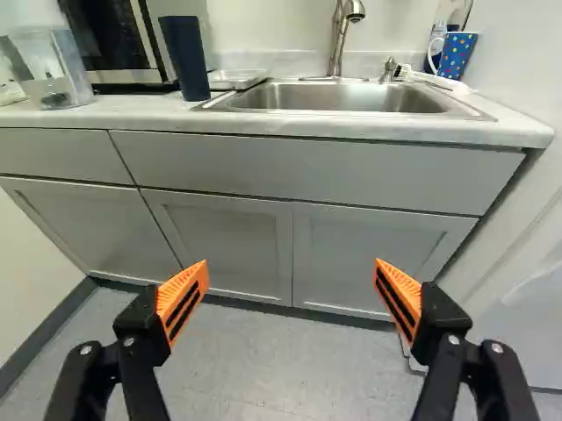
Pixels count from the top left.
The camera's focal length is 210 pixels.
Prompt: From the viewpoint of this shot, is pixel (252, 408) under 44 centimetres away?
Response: Nope

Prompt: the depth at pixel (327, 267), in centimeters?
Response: Approx. 70.5 centimetres

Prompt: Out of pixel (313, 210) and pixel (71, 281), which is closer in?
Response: Pixel (313, 210)

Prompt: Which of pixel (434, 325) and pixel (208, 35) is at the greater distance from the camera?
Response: Pixel (208, 35)

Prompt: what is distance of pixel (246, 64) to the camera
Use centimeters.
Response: Approx. 87.1 centimetres

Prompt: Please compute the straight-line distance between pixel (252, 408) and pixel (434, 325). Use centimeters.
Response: Approx. 93.8 centimetres

